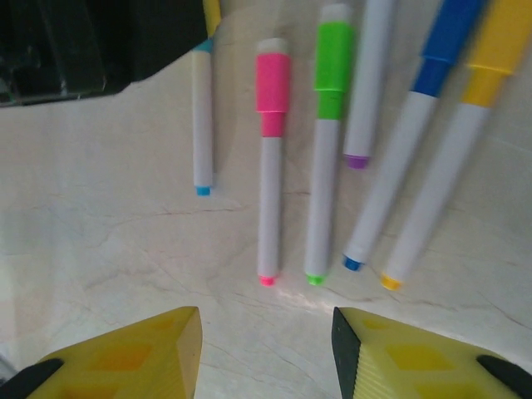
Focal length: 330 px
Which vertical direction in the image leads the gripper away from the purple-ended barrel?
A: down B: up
A
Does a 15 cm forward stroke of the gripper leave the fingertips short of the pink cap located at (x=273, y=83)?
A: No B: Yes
A
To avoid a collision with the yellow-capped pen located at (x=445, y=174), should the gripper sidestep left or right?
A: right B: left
B
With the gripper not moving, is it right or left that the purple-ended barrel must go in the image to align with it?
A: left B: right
A
